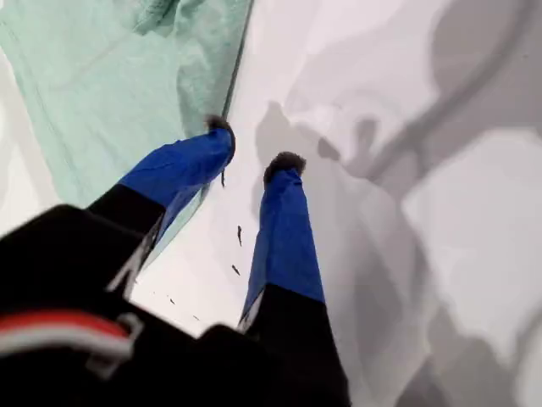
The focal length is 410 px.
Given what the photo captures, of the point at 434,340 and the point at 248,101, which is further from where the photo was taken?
the point at 248,101

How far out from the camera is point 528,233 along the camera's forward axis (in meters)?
0.14

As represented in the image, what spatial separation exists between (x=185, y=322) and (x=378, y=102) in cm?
17.2

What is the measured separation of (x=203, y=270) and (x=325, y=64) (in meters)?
0.13

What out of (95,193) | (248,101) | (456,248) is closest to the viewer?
(456,248)

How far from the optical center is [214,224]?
0.755 feet

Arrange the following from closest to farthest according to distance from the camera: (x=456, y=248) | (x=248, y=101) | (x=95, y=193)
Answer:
(x=456, y=248) < (x=248, y=101) < (x=95, y=193)

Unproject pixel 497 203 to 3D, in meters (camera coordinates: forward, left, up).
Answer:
(0.147, -0.080, 0.000)

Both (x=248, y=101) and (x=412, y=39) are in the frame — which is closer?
(x=412, y=39)

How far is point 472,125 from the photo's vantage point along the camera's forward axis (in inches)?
5.85

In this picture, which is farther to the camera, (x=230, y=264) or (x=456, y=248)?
(x=230, y=264)

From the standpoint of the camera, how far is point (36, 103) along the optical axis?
1.082 ft

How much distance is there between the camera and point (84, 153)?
0.975 ft

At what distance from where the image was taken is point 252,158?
0.21 metres

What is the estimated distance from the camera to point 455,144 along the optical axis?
0.15 m

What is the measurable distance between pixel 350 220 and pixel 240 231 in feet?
0.21

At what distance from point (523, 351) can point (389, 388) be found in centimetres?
5.7

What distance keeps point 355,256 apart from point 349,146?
0.157 ft

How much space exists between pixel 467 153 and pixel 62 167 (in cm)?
28.3

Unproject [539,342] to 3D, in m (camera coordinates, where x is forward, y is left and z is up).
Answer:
(0.143, -0.093, -0.047)

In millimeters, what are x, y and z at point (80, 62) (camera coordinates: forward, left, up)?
(286, 128, 96)

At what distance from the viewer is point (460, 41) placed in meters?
0.15

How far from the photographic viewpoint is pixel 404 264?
16.9 cm
